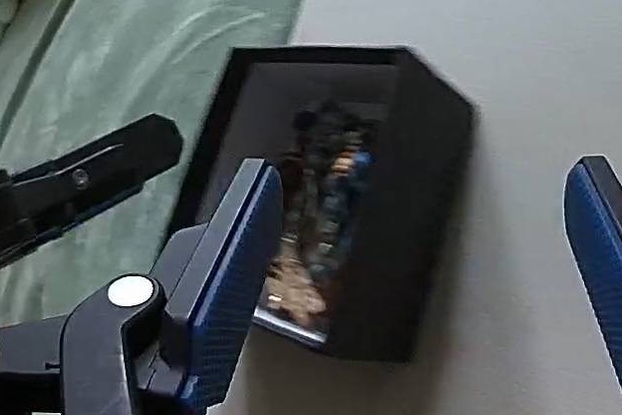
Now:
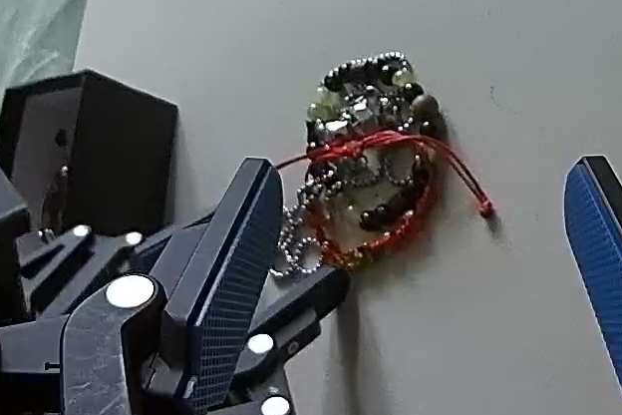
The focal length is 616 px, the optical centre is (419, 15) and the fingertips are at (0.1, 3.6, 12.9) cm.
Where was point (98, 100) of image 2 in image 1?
[416, 87]
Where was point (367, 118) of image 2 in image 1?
out of view
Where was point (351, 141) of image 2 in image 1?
out of view
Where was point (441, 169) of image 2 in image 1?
out of view
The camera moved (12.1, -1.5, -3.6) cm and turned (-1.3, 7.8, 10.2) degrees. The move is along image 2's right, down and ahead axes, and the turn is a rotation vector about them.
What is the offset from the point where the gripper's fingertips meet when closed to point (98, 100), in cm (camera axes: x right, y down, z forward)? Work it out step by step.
In image 1: (416, 87)
Lens distortion: too large to triangulate
Depth ≈ 25.8 cm
Right of the camera ≈ -15.0 cm
Down from the camera ≈ 3.9 cm
From the fingertips = (right, down, depth) − fingertips = (-15.0, 3.9, 25.8) − (0.1, 3.6, 12.9) = (-15.1, 0.3, 12.9) cm
Between the fingers? no
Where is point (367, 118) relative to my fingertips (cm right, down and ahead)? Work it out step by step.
In image 1: out of view, so can't triangulate
Depth ≈ 22.7 cm
Right of the camera = (x − centre x) × depth / focal length = (367 − 419) × 22.7 / 616 = -1.9 cm
Down from the camera = (y − centre y) × depth / focal length = (118 − 15) × 22.7 / 616 = 3.8 cm
From the fingertips = (right, down, depth) − fingertips = (-1.9, 3.8, 22.7) − (0.1, 3.6, 12.9) = (-2.0, 0.2, 9.8) cm
Between the fingers? no
